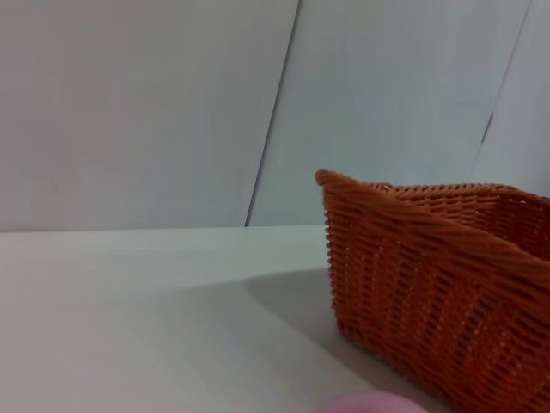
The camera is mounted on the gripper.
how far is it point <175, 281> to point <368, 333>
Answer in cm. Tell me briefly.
Around 16.2 cm.
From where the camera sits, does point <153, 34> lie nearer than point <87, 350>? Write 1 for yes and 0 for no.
0
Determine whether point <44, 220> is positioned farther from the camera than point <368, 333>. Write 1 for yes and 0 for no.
1
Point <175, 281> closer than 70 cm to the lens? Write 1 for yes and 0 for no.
1
